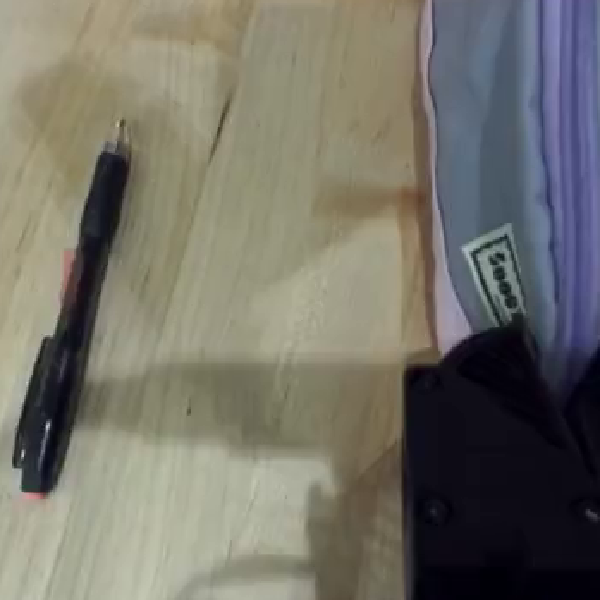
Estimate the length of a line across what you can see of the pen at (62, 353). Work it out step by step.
Physical size ≈ 14.6 cm
Endpoints: (28, 492), (121, 121)
Apparent size = √((121 - 28)² + (492 - 121)²) = 382 px
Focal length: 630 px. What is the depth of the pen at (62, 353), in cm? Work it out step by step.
Distance = focal length × physical size / apparent size = 630 × 14.6 / 382 = 24.1 cm
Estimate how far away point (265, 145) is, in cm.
26.2
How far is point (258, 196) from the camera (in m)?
0.26
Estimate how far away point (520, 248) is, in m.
0.18
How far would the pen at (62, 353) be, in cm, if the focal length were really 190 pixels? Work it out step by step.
Distance = focal length × physical size / apparent size = 190 × 14.6 / 382 = 7.3 cm
